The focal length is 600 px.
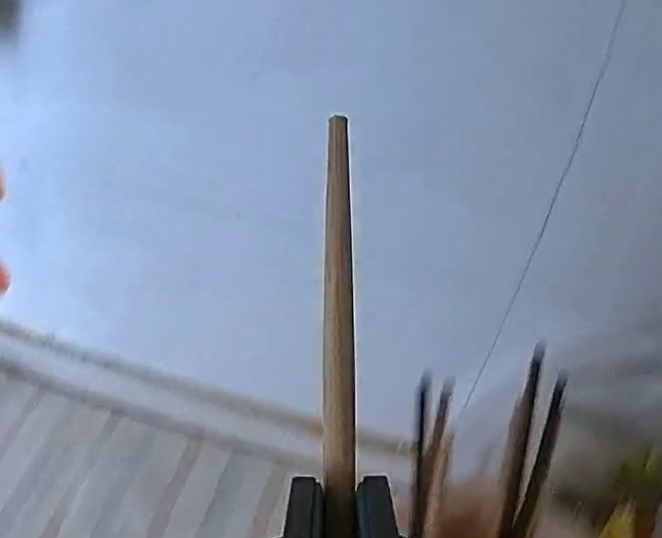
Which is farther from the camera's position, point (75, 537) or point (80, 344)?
point (80, 344)

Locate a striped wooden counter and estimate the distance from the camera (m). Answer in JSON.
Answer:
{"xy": [57, 515], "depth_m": 0.435}

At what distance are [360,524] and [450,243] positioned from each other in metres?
0.29

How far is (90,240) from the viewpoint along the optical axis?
17.45 inches

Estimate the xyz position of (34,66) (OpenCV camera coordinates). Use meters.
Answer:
(-0.204, -0.146, 0.363)

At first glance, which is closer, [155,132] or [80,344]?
[155,132]

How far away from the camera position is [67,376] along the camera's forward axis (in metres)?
0.53

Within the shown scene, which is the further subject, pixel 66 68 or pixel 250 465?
pixel 250 465

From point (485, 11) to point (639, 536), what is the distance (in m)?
0.36

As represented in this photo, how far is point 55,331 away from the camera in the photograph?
1.705 ft

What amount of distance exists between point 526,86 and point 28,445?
0.49 meters

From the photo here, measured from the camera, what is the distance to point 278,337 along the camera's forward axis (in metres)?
0.46

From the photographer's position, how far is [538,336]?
39.5 cm

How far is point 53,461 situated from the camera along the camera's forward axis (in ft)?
1.56

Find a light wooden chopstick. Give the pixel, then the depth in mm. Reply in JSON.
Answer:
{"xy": [337, 299], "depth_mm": 144}

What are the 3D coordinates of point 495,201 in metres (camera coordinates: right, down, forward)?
(0.098, -0.041, 0.349)

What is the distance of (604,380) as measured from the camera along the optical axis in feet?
1.30

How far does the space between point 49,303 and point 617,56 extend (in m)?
0.48

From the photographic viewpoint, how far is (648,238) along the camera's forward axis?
333 mm
